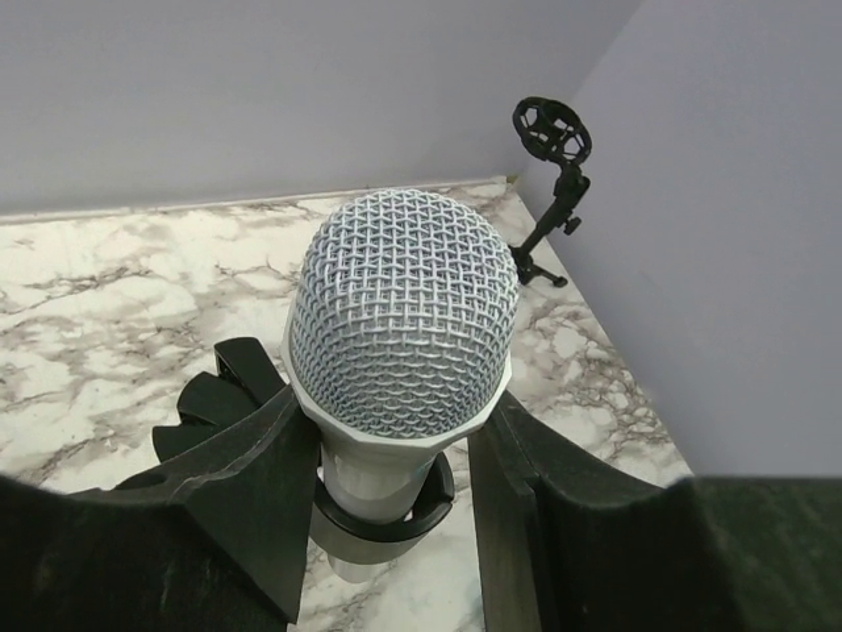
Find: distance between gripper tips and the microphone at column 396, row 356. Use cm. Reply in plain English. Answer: Straight-line range from the fingertips to the microphone at column 396, row 356: 5.8 cm.
